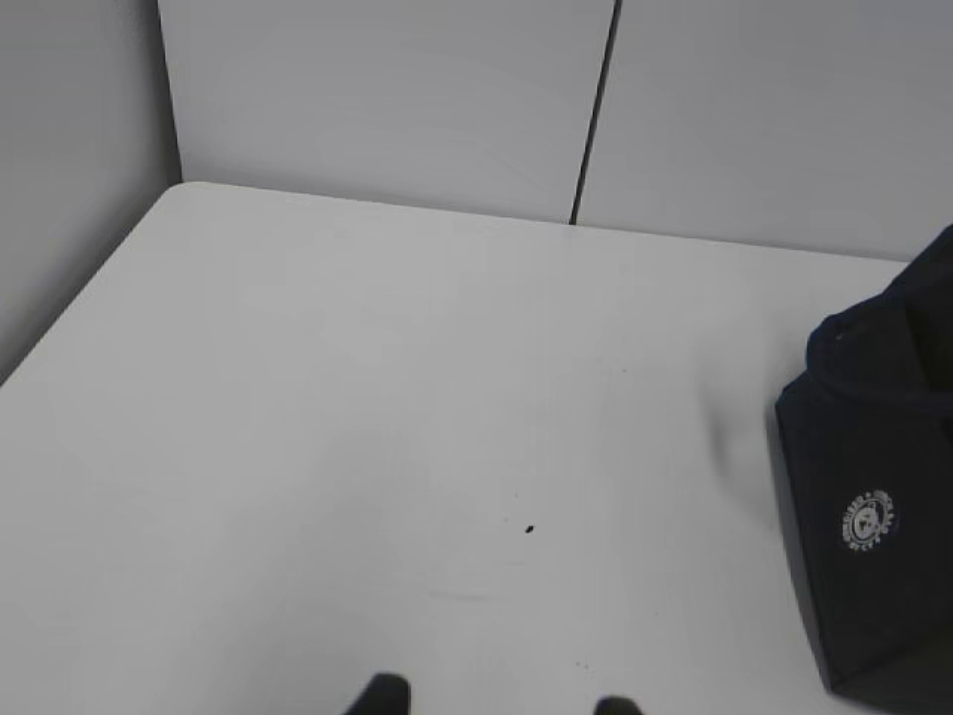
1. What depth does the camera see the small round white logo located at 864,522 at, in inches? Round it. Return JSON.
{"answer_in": 13}
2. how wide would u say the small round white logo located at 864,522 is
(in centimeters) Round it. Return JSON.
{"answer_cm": 2}
